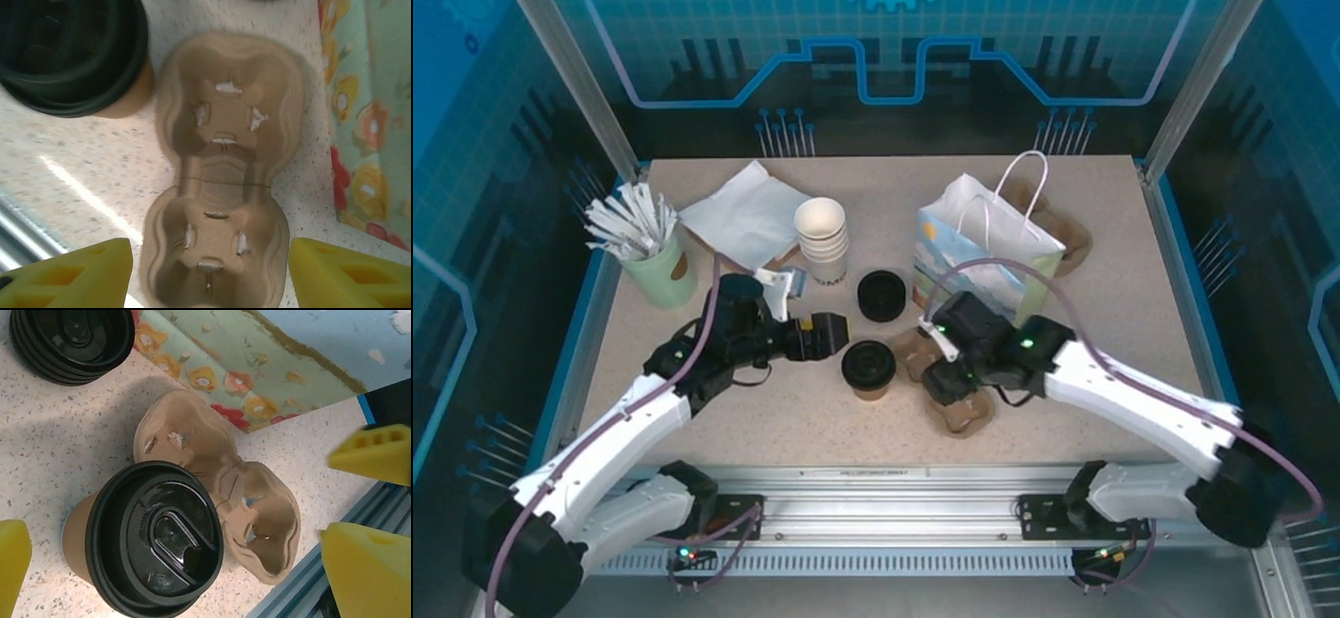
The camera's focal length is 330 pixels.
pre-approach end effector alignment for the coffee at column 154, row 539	left: 1.1cm, down: 6.8cm
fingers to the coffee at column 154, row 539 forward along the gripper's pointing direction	6.2cm
